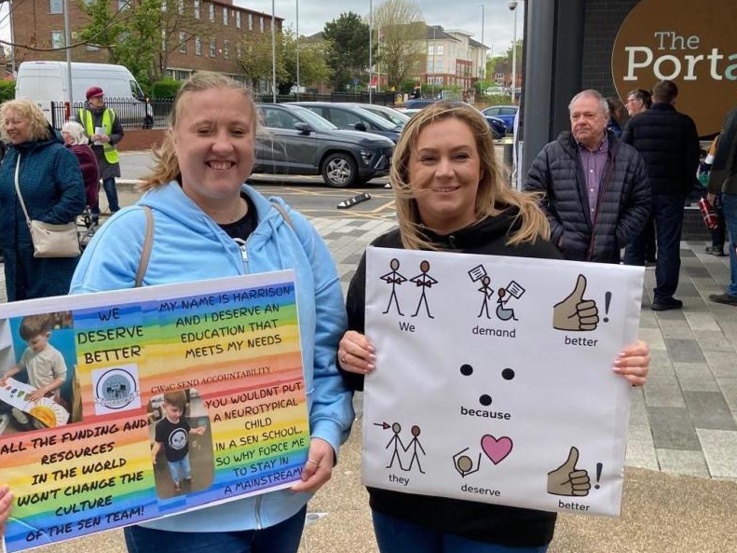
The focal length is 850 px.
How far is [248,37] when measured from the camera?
64236mm

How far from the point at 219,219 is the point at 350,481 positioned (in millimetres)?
2492

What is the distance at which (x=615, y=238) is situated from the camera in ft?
17.8

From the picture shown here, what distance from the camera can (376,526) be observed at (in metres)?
2.14

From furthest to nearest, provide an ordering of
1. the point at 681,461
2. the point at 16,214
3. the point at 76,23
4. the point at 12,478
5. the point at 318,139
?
the point at 76,23
the point at 318,139
the point at 16,214
the point at 681,461
the point at 12,478

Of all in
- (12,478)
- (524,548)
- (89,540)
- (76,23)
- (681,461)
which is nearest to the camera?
(12,478)

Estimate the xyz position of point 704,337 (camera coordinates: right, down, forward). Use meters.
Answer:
(2.67, 0.48, 6.89)

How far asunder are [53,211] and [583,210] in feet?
11.1

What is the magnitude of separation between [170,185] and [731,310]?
697 centimetres

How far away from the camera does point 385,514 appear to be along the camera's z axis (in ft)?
6.85

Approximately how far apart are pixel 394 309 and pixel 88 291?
0.69 m

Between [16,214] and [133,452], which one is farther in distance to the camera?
[16,214]

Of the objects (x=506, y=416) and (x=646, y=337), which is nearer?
(x=506, y=416)

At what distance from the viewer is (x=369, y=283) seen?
6.58 feet

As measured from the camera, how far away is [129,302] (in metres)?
1.74

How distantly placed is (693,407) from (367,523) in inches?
98.2

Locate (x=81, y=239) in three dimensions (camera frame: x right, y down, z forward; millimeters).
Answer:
(-2916, -379, 8503)

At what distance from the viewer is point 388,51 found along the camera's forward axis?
72.5 meters

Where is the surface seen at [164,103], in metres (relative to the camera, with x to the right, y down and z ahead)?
(-8.06, -6.81, 33.20)

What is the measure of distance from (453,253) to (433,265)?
0.18 ft

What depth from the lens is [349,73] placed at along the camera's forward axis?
226 feet

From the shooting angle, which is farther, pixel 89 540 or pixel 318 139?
pixel 318 139

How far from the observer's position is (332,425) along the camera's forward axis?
6.73 feet
